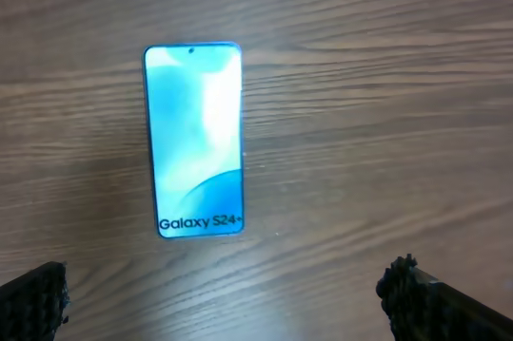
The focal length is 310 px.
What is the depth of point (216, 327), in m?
0.291
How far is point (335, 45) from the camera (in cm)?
25.7
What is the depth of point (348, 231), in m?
0.288
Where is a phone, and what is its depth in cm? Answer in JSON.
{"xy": [192, 71], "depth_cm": 24.1}
